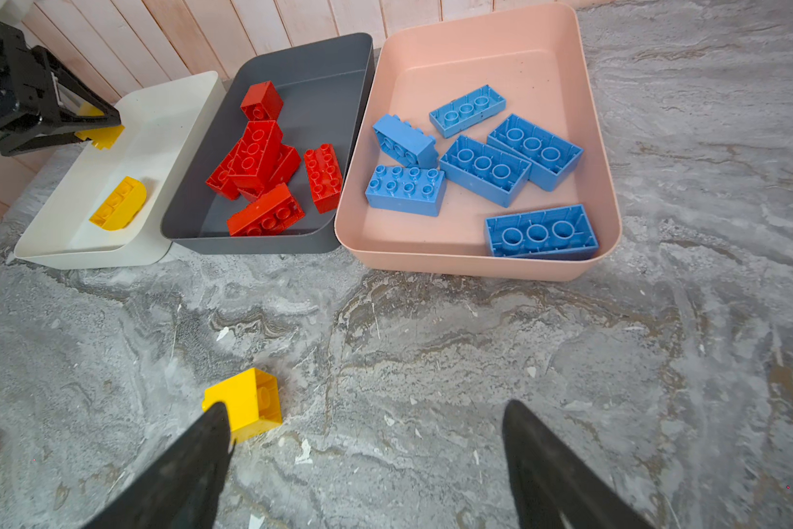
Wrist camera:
Up or down in image to aim the gripper at the dark grey tray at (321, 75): up
approach-axis distance from the gripper tips to the dark grey tray: 0.41 meters
end effector to the yellow lego at (247, 391) axial: 0.08 meters
left or right from the jaws to the dark grey tray: left
lateral move to align with the yellow lego at (247, 391): left by 0.07 meters
